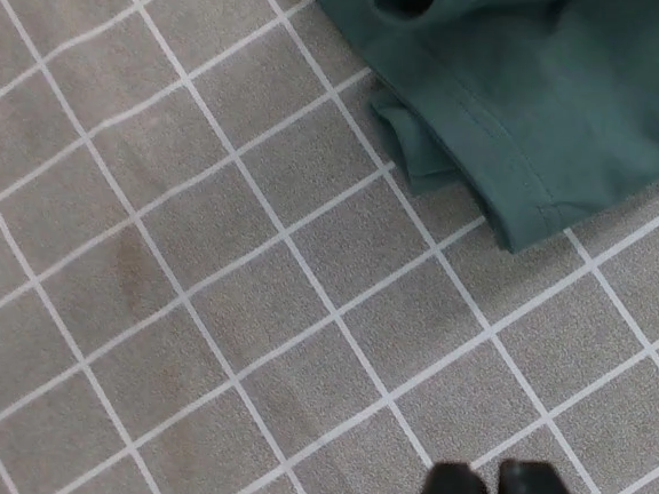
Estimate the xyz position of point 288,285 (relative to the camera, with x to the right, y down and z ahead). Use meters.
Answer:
(-0.016, 0.015, 0.421)

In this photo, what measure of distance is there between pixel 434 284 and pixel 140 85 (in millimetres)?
150

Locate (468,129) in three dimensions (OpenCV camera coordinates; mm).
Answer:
(54, -46, 398)

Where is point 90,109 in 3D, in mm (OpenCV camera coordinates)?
(-98, -57, 450)

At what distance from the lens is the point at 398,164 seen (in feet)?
1.379

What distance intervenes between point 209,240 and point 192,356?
0.047 m

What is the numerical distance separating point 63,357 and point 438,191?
0.164m

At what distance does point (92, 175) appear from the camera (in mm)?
444

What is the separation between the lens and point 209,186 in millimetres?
434

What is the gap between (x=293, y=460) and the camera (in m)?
0.407

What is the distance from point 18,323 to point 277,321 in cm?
10.5

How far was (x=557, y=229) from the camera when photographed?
1.248 feet

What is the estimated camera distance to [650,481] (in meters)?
0.381

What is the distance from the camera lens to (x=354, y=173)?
16.73 inches

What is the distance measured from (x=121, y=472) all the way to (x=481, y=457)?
0.141m

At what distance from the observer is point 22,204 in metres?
0.447

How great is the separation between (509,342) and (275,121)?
133 mm

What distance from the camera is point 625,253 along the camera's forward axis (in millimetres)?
399
